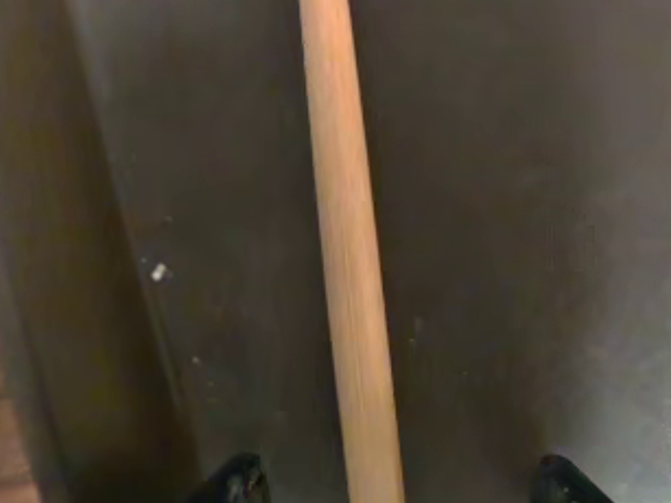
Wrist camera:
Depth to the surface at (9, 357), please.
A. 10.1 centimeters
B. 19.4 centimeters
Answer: A
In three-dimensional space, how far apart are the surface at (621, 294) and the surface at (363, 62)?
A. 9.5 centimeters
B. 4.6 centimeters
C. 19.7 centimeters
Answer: B
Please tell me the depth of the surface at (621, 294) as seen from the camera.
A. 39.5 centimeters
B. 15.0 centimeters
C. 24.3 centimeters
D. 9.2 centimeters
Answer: D
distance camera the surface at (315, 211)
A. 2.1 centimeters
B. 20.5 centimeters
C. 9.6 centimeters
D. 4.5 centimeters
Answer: C
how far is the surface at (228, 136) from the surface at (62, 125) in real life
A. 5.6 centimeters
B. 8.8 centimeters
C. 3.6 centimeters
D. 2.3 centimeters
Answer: D
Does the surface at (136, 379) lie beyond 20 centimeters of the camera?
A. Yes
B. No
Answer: B
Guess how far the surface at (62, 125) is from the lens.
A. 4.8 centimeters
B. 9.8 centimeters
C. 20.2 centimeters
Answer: B
